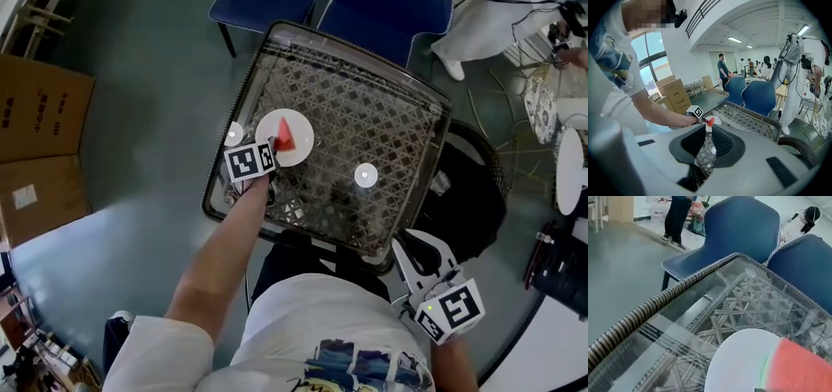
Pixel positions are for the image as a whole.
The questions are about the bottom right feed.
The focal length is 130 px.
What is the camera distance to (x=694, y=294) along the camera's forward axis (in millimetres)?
259

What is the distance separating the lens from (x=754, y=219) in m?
0.782

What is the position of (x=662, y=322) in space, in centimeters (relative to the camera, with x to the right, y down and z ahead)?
(-7.0, 4.0, 19.5)

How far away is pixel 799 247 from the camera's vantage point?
0.586m

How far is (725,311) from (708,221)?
32.38 inches

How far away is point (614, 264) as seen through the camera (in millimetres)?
1463

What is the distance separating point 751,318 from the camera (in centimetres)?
25.6

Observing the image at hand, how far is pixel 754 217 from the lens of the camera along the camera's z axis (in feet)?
2.566

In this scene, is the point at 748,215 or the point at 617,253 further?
the point at 617,253

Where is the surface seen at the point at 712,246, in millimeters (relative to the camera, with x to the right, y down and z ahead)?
(14, -325, 940)

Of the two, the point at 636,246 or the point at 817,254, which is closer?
the point at 817,254

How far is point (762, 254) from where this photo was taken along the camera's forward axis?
767mm

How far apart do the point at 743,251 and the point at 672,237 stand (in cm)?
184.6

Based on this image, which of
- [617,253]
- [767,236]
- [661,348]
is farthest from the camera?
[617,253]

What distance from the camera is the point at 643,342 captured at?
0.538 feet

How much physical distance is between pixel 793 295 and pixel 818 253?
0.384 m

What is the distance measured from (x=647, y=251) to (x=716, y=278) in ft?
6.341

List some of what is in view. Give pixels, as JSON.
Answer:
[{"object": "watermelon", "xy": [805, 374]}]
